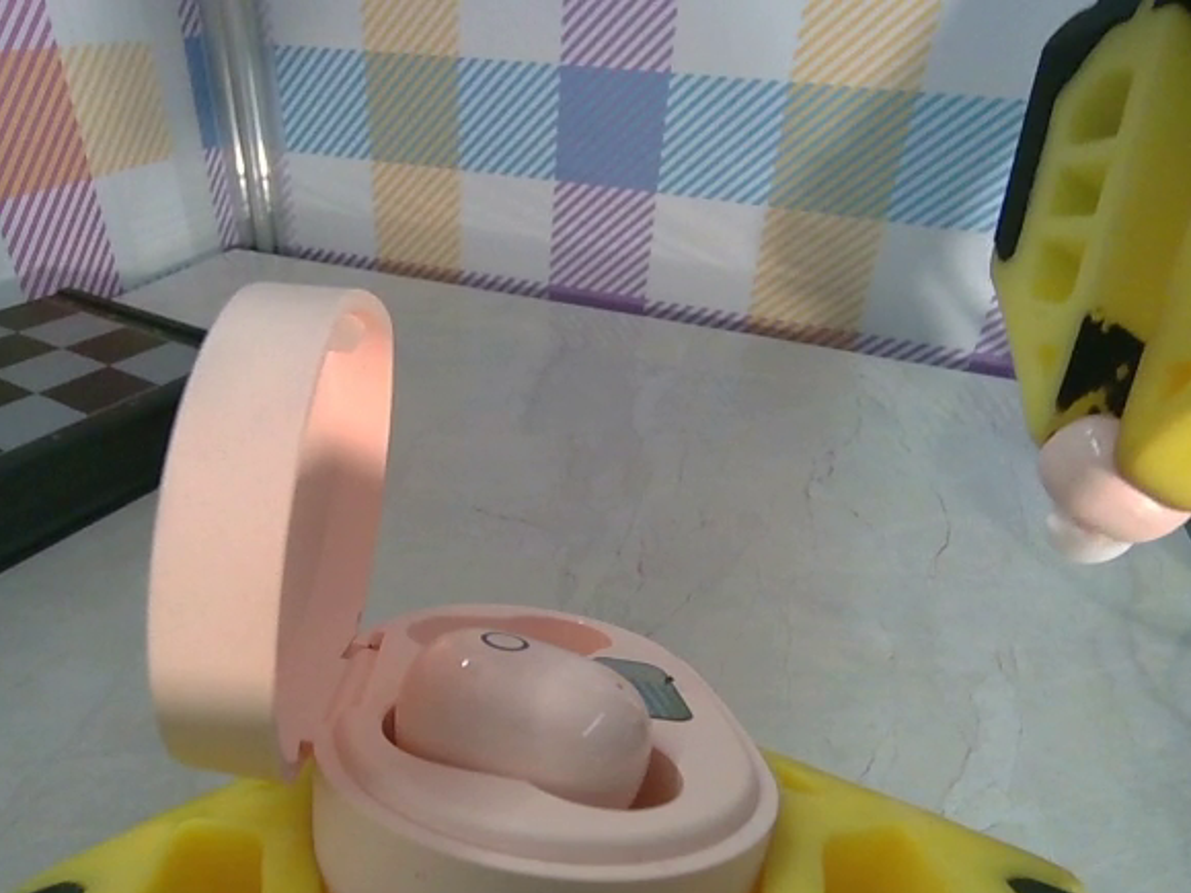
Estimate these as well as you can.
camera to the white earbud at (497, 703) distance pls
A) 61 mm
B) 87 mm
A
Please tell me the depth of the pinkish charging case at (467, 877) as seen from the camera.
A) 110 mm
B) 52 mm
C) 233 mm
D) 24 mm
B
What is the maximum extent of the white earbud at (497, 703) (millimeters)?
21 mm
